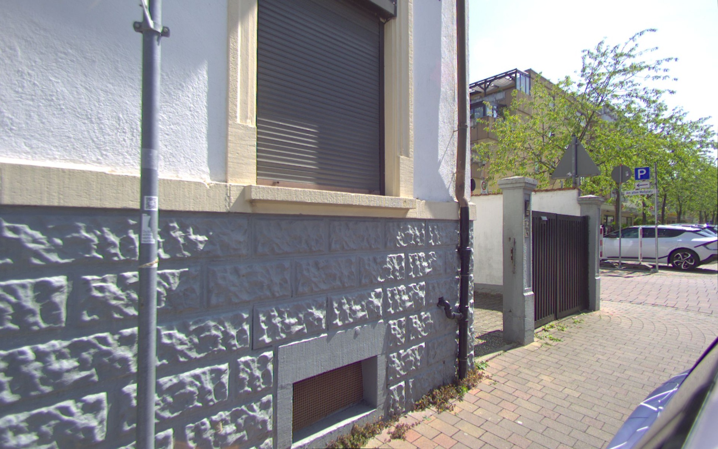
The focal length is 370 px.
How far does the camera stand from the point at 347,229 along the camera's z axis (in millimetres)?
2455

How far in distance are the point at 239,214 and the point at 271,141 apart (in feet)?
1.72

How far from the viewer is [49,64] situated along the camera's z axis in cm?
147

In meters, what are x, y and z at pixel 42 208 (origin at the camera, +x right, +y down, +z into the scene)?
(-1.19, -0.04, 1.41)

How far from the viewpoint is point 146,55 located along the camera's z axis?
147cm

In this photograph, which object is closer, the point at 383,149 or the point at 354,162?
the point at 354,162

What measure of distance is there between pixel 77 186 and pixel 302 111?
4.36 feet

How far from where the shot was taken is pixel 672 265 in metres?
13.9

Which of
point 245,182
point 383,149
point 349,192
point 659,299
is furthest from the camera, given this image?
point 659,299

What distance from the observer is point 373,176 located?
284cm

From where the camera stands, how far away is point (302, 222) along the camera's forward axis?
7.25 feet

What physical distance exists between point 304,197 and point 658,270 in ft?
46.0

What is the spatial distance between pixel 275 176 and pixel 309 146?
33 cm

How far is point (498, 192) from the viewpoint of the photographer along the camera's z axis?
77.7 ft

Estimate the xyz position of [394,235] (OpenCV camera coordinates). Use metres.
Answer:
(0.30, 0.11, 2.75)

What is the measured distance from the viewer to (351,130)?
2691 millimetres

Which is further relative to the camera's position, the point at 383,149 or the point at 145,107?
the point at 383,149

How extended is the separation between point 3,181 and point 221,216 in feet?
2.67

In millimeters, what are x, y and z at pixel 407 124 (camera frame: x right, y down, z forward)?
(425, -733, 2947)

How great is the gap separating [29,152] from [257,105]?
1070mm

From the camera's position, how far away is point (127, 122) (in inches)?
58.0

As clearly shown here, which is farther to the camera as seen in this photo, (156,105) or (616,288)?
(616,288)

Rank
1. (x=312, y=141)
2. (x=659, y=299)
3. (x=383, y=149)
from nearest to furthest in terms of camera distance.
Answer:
(x=312, y=141) → (x=383, y=149) → (x=659, y=299)
